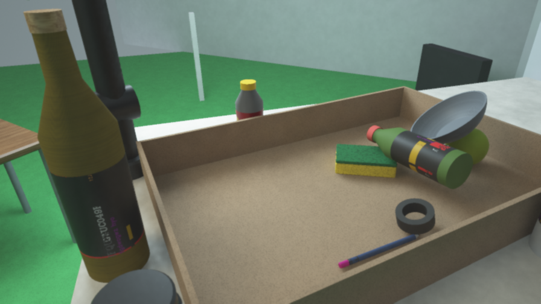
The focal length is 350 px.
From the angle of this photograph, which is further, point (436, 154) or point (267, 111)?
point (267, 111)

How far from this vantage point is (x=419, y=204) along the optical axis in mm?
487

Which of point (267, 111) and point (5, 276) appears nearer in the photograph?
point (267, 111)

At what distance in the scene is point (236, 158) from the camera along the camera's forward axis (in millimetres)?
680

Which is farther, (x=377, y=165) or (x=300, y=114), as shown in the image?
(x=300, y=114)

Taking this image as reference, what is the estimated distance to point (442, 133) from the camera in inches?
24.36

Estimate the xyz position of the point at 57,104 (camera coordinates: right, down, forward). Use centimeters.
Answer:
(-20.1, -4.5, 33.0)

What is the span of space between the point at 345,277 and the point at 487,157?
48.8 centimetres

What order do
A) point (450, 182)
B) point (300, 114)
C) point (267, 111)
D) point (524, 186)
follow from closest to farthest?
point (450, 182)
point (524, 186)
point (300, 114)
point (267, 111)

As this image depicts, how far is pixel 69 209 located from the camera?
37.3 centimetres

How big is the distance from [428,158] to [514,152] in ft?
0.73

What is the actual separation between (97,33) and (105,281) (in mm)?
349

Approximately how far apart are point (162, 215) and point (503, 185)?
1.754 ft

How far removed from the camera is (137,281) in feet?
0.84

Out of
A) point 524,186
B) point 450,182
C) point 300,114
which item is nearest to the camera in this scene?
point 450,182

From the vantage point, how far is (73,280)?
1243 mm

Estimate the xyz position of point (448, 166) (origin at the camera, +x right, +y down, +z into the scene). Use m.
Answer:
(0.246, 0.020, 0.484)

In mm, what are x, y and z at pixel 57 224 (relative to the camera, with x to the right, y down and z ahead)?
(-923, 315, 1518)

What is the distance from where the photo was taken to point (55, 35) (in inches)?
12.36

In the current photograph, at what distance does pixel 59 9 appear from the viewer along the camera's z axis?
31.6cm

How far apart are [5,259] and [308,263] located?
1420 millimetres

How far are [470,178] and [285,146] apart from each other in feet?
1.11

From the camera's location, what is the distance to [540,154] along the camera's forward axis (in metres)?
0.58
